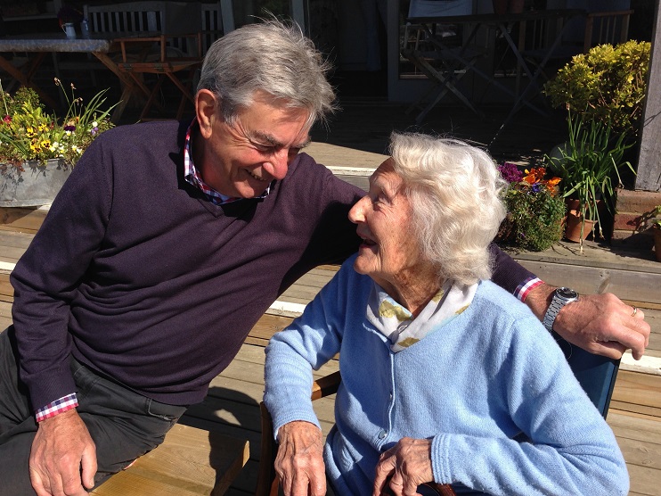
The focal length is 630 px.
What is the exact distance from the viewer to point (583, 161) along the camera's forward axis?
11.3ft

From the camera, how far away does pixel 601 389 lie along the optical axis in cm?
135

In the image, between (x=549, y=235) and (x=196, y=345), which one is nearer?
(x=196, y=345)

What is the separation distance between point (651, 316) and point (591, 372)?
1717mm

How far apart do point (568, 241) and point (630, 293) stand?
49 centimetres

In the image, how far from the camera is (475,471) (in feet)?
4.02

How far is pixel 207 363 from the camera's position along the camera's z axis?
1.70 meters

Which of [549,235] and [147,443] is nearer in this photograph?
[147,443]

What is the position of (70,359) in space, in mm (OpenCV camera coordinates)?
(-695, 299, 1688)

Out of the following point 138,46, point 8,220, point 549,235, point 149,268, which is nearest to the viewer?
point 149,268

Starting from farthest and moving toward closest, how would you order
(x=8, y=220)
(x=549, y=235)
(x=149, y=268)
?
1. (x=8, y=220)
2. (x=549, y=235)
3. (x=149, y=268)

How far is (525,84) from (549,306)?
18.4 feet

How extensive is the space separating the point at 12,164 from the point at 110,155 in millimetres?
2912

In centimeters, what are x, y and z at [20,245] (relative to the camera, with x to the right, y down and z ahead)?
(-198, -1, 404)

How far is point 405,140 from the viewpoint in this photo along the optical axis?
4.55 ft

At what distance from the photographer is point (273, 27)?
4.94ft

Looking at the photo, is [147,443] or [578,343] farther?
[147,443]

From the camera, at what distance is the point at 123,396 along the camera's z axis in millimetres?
1638

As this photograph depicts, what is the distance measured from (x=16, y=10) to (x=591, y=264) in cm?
949

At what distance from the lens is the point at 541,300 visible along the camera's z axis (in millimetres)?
1410

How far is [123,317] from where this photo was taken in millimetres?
1600

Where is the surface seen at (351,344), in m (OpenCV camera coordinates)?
(0.05, 0.24, 1.55)

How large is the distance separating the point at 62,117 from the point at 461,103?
13.9 ft
